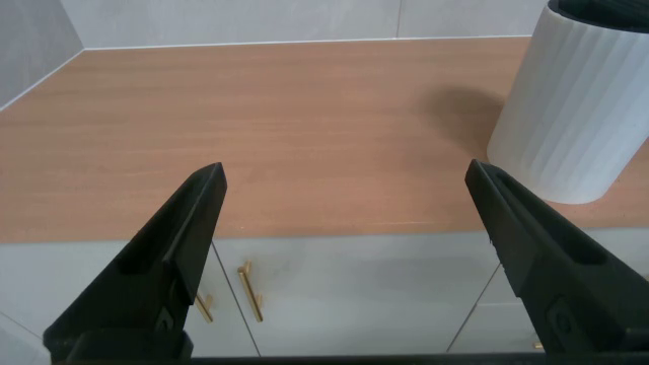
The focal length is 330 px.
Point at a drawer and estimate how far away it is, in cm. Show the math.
Pixel: (368, 294)
Opposite edges: (237, 298), (480, 292)
Apparent span = √((480 - 237)² + (298 - 292)²) = 243 px
True span ≈ 40.0 cm
Depth = focal length × true span / apparent span = 330 × 40.0 / 243 = 54.3 cm
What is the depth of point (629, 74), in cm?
30.3
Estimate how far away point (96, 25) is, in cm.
79.3
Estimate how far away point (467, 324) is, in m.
0.648
